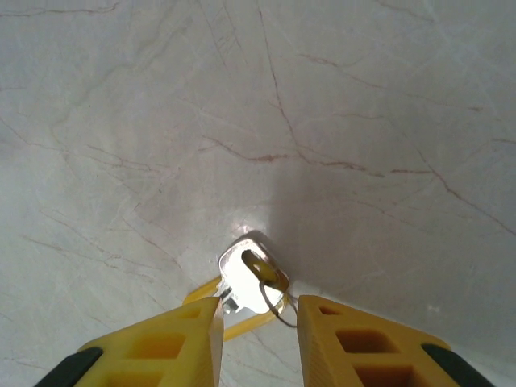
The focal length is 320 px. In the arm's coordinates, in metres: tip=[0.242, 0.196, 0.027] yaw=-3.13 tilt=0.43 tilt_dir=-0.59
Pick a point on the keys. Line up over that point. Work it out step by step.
Keys: at (251, 282)
Spot straight below the gripper: (274, 290)
Offset right in the picture ≈ -0.008 m
Offset up in the picture ≈ 0.001 m
Picture right, in the arm's axes = (cos(yaw), sin(yaw)) = (cos(-3.13), sin(-3.13)) = (-1.000, -0.012)
Picture up, in the arm's axes = (-sin(yaw), cos(yaw)) = (0.012, -1.000)
Move = offset right * picture right + offset up * picture up = -0.008 * (-1.000, -0.012) + 0.001 * (0.012, -1.000) = (0.008, -0.001) m
New position = tip + move = (0.242, 0.196) + (0.008, -0.001) = (0.250, 0.195) m
Length of the move = sqrt(0.008^2 + (-0.001)^2) = 0.008 m
Lined up before moving (within 0.02 m)? 0.008 < 0.02, so yes
